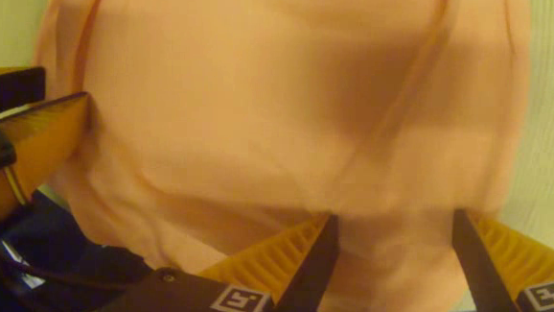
Q1. depth of the point at (x=280, y=261)
Answer in metres. No need to be exact. Return JSON.
A1. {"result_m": 0.12}

Q2. I want to know how far the point at (x=336, y=32) is from the camera. Answer in metres. No need to be exact. Return JSON.
A2. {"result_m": 0.11}

Q3. What's the spatial distance between the point at (x=421, y=15) and the point at (x=336, y=32) in metres? No need to be exact. Return JSON.
A3. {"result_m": 0.04}

Q4. Find the depth of the point at (x=421, y=15). Answer in metres. No need to be exact. Return JSON.
A4. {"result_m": 0.10}

Q5. Measure the straight-line distance from the point at (x=243, y=122) to the point at (x=518, y=79). Answer in metres. No need to be exact. Return JSON.
A5. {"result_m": 0.12}

Q6. Depth of the point at (x=518, y=79) from the viewer in metres? No need to be exact. Return JSON.
A6. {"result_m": 0.09}

